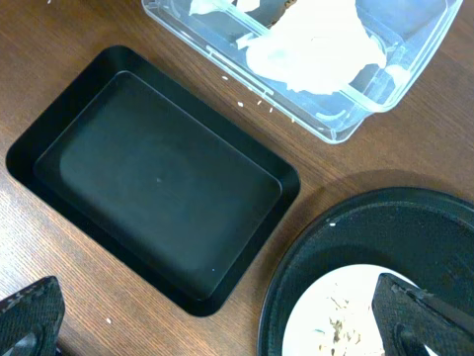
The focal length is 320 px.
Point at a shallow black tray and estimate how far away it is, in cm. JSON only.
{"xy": [177, 192], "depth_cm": 37.4}
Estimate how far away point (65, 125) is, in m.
0.375
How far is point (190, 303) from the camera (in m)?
0.345
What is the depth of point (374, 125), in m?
0.417
